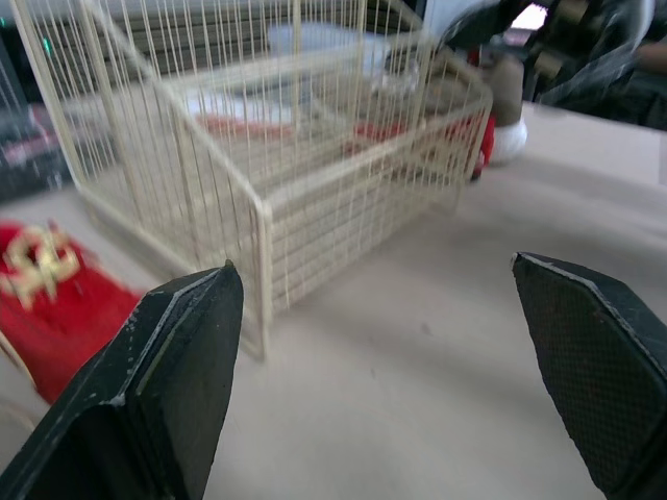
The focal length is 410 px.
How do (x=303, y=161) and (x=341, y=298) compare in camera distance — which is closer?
(x=341, y=298)

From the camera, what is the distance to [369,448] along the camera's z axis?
0.194 m

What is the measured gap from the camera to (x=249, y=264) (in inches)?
8.95

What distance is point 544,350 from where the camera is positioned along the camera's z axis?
0.087m

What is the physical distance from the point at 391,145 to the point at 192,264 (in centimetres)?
15.2

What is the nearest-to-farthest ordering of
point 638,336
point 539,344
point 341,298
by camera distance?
point 638,336 → point 539,344 → point 341,298

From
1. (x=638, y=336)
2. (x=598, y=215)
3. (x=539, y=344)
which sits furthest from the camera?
(x=598, y=215)

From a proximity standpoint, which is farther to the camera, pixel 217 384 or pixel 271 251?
pixel 271 251

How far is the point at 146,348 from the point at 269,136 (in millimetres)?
453

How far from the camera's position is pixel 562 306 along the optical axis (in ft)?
0.260

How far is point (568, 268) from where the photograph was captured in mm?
81

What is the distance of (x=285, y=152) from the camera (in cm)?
45.5

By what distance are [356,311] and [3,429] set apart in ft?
0.625

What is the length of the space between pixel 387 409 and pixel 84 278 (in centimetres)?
17.6

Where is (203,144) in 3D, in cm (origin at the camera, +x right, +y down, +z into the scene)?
(-6.1, -4.8, 18.9)

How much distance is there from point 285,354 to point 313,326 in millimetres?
28

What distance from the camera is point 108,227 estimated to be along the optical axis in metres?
0.327

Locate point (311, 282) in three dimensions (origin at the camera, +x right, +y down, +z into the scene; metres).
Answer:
(-0.018, 0.023, 0.283)

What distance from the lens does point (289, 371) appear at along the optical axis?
0.751ft

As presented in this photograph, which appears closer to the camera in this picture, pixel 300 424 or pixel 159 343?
pixel 159 343

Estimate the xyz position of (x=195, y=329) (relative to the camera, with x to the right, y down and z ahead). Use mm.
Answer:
(-24, 13, 68)

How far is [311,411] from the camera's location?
8.23 inches

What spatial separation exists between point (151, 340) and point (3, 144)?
433 mm
